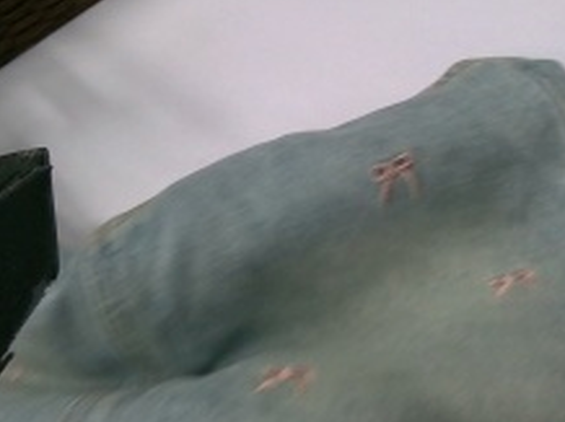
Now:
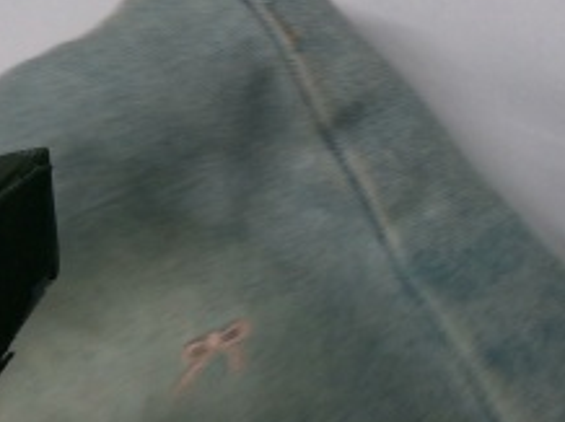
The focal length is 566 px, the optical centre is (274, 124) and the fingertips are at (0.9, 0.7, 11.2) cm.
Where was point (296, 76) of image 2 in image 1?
out of view
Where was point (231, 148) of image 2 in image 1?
[529, 164]
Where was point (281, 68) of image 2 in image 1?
[560, 121]
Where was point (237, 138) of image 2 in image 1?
[533, 158]
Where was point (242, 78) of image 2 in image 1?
[540, 124]
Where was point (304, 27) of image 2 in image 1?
out of view
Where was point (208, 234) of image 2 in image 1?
[503, 216]
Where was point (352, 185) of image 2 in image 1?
out of view
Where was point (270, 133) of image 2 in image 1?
[549, 158]
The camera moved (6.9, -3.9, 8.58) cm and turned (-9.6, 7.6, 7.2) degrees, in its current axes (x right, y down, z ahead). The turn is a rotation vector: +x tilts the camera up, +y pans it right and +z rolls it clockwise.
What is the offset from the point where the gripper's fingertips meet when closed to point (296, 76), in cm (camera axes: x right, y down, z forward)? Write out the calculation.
Match in image 1: out of view, so can't triangulate
Depth by eye ≈ 13.9 cm
Right of the camera = (x - centre x) * depth / focal length = (296 - 274) * 13.9 / 566 = 0.5 cm
Down from the camera = (y - centre y) * depth / focal length = (76 - 124) * 13.9 / 566 = -1.2 cm
Offset = (right, down, depth) - fingertips = (0.5, -1.2, 13.9) - (0.9, 0.7, 11.2) = (-0.4, -1.9, 2.7) cm
If I closed now, would that point be between the fingertips? no
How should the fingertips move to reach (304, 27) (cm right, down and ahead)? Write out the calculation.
Match in image 1: out of view, so can't triangulate
Depth by eye ≈ 14.4 cm
Right of the camera = (x - centre x) * depth / focal length = (304 - 274) * 14.4 / 566 = 0.8 cm
Down from the camera = (y - centre y) * depth / focal length = (27 - 124) * 14.4 / 566 = -2.5 cm
Offset = (right, down, depth) - fingertips = (0.8, -2.5, 14.4) - (0.9, 0.7, 11.2) = (-0.1, -3.2, 3.2) cm
If I closed now, would that point be between the fingertips? no
